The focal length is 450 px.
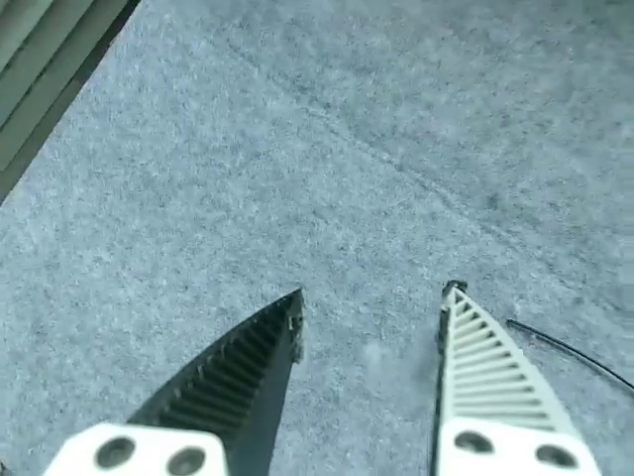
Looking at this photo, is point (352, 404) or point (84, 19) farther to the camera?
point (84, 19)

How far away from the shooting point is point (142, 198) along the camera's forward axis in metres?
0.28

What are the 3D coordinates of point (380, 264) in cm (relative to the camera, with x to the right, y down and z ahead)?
(3.5, 1.4, 24.7)

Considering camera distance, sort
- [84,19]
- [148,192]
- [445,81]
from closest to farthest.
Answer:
1. [445,81]
2. [148,192]
3. [84,19]

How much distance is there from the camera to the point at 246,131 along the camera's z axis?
0.27 metres

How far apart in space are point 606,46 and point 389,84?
0.370 ft

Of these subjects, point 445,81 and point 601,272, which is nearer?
point 601,272

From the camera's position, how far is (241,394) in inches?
3.73

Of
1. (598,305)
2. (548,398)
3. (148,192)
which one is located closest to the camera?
(548,398)

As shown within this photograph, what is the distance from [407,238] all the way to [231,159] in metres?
0.12

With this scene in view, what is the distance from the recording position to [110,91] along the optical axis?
0.980 feet

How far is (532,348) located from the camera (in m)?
0.23

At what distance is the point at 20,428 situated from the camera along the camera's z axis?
0.951ft

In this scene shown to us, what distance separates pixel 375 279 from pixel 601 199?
12.0 cm

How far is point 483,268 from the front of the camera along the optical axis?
0.23m

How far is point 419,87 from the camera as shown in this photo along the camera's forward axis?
25.2cm

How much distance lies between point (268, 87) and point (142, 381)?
195 mm

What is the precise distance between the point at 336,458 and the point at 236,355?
6.60 inches

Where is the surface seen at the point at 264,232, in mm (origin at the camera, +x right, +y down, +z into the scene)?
(-32, -3, 265)

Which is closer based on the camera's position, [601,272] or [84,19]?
[601,272]

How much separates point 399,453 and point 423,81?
0.20 meters

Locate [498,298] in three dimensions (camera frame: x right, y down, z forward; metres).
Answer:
(0.094, 0.031, 0.231)

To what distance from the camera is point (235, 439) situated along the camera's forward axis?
83mm
